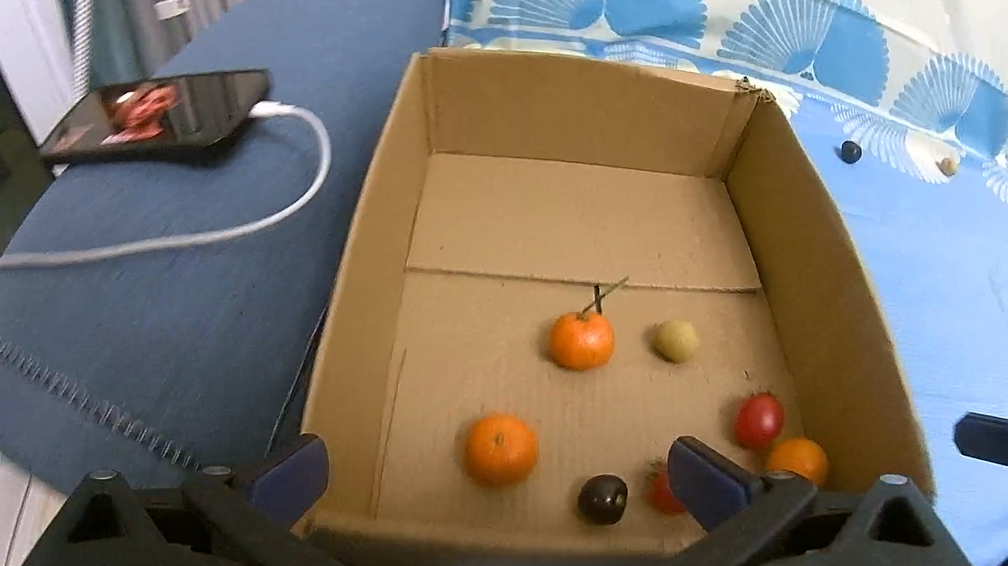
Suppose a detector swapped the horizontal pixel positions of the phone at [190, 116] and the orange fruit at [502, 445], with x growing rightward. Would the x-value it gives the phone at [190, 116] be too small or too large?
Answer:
too large
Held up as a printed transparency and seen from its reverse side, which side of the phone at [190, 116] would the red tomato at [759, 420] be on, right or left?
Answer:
left
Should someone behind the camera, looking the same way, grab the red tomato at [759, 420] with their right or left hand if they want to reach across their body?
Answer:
left
